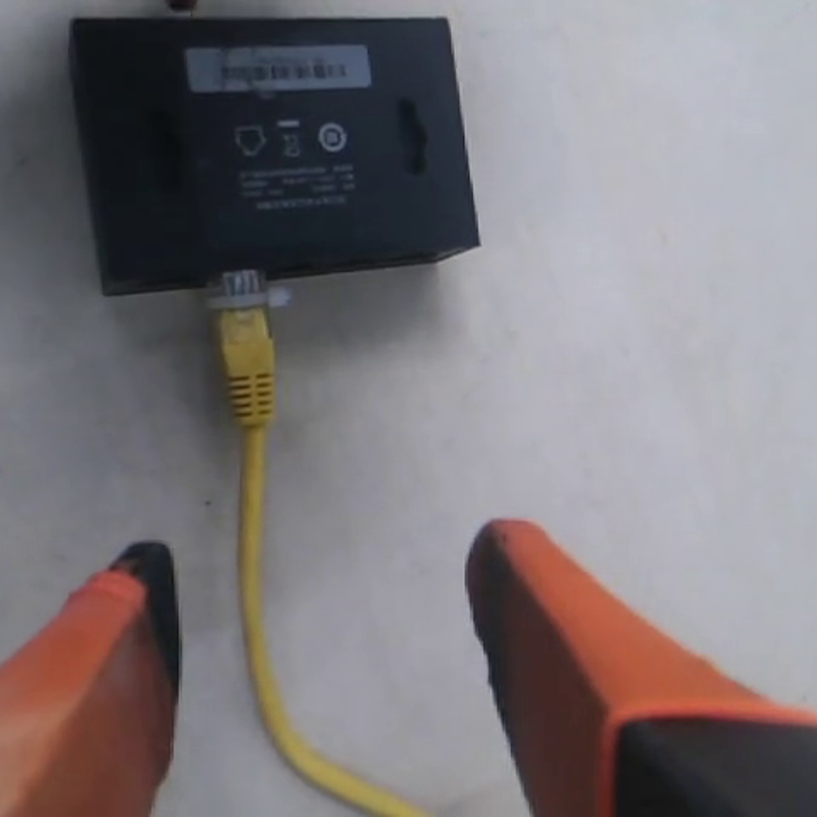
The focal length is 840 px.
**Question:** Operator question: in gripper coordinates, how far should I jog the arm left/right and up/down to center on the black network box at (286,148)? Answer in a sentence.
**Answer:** Move 8mm to the left and 57mm up.

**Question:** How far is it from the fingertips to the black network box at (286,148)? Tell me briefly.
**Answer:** Around 94mm to the black network box.

